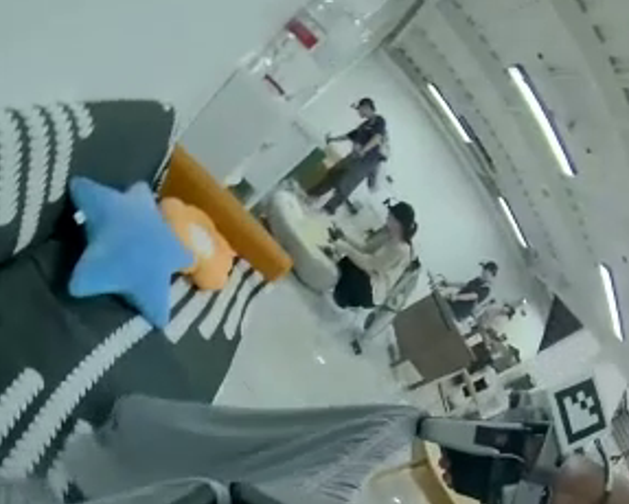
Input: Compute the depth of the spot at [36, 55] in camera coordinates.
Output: ~39.4 cm
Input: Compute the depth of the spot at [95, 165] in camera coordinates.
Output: ~67.4 cm
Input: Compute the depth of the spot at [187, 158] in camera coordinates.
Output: ~114.5 cm
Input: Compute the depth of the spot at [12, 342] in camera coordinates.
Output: ~41.7 cm
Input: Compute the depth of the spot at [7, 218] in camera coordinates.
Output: ~44.7 cm
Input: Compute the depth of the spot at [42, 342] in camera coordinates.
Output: ~46.8 cm
